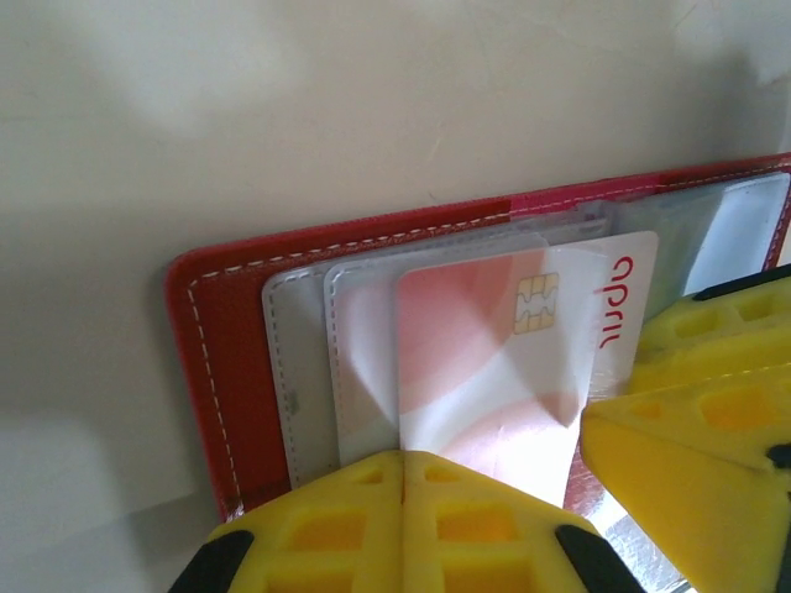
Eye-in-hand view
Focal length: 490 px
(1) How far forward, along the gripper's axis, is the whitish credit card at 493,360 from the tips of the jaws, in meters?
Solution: 0.008 meters
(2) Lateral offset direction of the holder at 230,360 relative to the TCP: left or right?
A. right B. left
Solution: B
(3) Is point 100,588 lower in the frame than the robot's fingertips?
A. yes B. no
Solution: A
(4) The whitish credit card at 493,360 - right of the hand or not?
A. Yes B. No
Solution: A
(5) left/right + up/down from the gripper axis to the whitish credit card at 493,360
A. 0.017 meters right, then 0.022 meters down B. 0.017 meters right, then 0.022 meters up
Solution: B
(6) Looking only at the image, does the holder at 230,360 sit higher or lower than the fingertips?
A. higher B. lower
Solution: A
